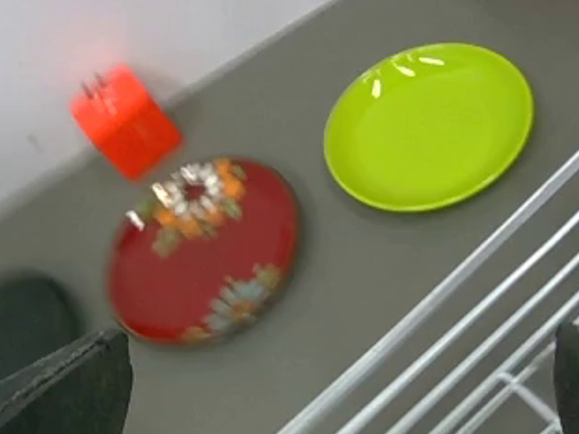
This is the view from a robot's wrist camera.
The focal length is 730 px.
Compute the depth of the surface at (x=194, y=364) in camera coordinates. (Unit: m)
0.504 m
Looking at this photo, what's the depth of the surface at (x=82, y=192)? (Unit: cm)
65.1 cm
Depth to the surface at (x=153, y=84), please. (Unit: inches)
26.1 in
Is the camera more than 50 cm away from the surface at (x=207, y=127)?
Yes
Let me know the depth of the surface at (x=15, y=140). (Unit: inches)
25.7 in
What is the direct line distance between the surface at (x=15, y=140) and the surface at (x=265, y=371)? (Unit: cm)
32.9 cm
